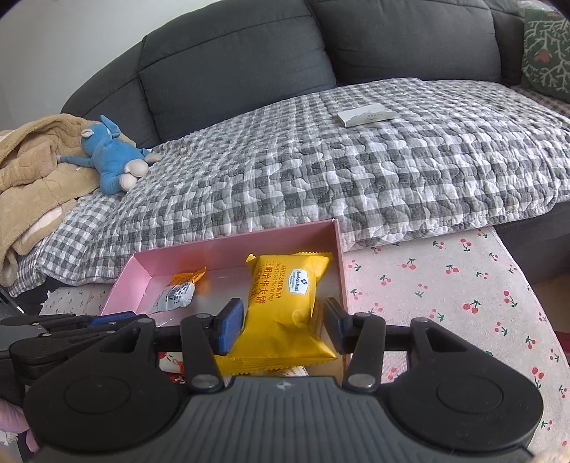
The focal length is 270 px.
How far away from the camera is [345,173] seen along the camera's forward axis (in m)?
0.27

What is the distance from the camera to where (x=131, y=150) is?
23.83 inches

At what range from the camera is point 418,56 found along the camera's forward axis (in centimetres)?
50.9

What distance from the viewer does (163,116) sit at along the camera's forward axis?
687mm

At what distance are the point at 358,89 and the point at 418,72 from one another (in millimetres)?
208

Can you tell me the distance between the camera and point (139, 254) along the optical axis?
293mm

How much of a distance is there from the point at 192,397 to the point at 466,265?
253mm

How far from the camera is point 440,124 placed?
0.28 metres

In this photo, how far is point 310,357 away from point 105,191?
0.67 meters

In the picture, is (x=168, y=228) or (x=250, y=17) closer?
(x=168, y=228)

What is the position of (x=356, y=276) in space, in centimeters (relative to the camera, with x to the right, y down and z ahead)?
(7.0, 3.3, 24.4)

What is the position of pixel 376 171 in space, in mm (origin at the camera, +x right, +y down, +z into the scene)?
(98, -74, 259)

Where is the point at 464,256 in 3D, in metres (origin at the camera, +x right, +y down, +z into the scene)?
(0.181, 0.014, 0.218)

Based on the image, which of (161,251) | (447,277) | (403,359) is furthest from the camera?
(161,251)

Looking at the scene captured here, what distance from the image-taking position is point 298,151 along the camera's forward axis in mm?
313

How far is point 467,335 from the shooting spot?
16.3 centimetres

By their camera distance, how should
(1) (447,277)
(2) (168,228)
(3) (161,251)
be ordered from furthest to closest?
(2) (168,228)
(3) (161,251)
(1) (447,277)

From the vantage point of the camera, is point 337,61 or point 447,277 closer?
point 447,277

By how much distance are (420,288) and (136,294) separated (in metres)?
0.32

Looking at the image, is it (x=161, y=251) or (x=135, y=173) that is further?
(x=135, y=173)

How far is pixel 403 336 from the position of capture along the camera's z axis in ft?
0.28

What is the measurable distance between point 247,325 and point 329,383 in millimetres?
102

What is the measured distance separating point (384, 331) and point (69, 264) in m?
0.56
